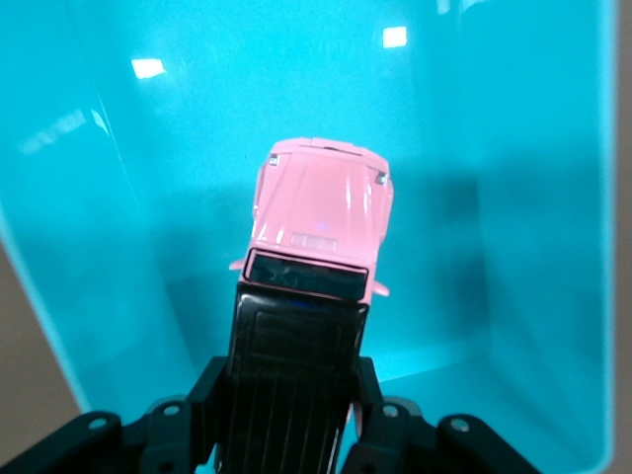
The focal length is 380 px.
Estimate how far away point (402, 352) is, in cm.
27.4
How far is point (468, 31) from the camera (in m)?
0.216
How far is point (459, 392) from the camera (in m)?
0.253
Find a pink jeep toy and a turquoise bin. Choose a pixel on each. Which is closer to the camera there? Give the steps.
Pink jeep toy: pixel (323, 197), depth ≈ 12.9 cm
Turquoise bin: pixel (145, 109), depth ≈ 22.2 cm
Depths: 12.9 < 22.2
Answer: pink jeep toy
